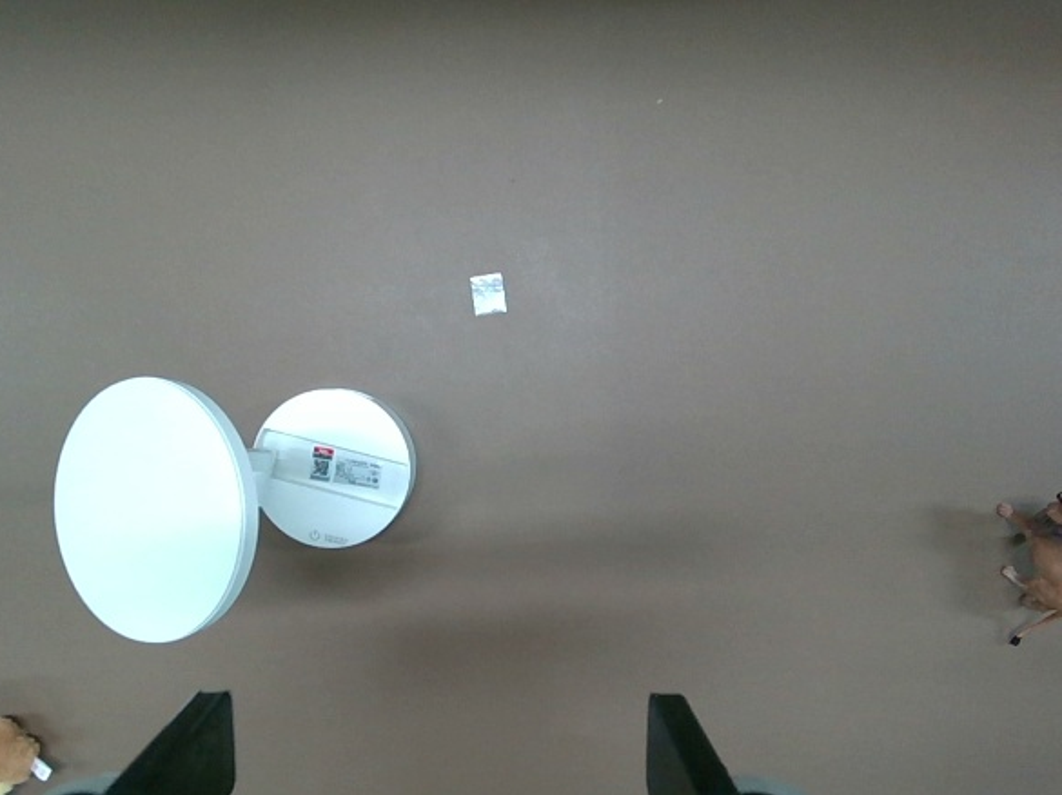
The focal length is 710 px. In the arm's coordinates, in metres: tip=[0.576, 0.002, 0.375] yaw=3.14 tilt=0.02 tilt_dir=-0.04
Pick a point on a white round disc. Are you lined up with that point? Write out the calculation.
White round disc: at (157, 500)
Spot straight below the gripper: (482, 479)
Offset right in the image ≈ -0.138 m
Offset up in the image ≈ 0.027 m, after correcting for the viewing angle (in raw pixels, the point is below the landing spot)
Image right, in the arm's axes = (cos(yaw), sin(yaw)) = (cos(3.14), sin(3.14)) = (-1.000, 0.002)
Image up, in the arm's axes = (-sin(yaw), cos(yaw)) = (-0.002, -1.000)
Move = offset right * image right + offset up * image up = -0.138 * (-1.000, 0.002) + 0.027 * (-0.002, -1.000) = (0.138, -0.027) m
Goal = tip + move = (0.576, 0.002) + (0.138, -0.027) = (0.714, -0.025) m
Length of the move = sqrt(0.138^2 + (-0.027)^2) = 0.141 m
Lined up (within 0.02 m)? 0.141 >= 0.02, so no
